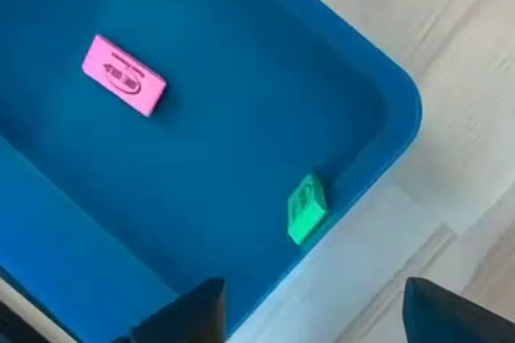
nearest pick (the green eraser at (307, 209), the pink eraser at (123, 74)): The green eraser.
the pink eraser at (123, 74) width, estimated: 2 cm.
